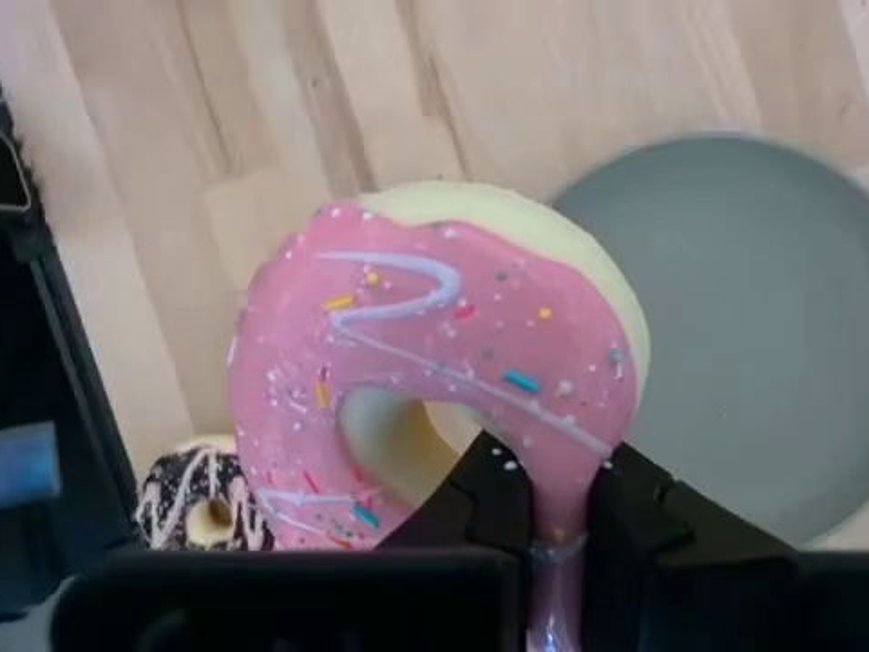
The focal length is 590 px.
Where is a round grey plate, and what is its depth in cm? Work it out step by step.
Location: (763, 256)
Opposite edges: (705, 135), (830, 527)
Size in pixels = √((830 - 705)² + (527 - 135)²) = 411 px
Actual size ≈ 19.2 cm
Depth = focal length · actual size / size in pixels = 590 · 19.2 / 411 = 27.6 cm
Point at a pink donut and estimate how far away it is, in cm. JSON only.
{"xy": [410, 308], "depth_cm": 8.5}
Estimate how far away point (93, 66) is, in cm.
31.3
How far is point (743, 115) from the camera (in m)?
0.27
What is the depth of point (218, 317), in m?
0.31
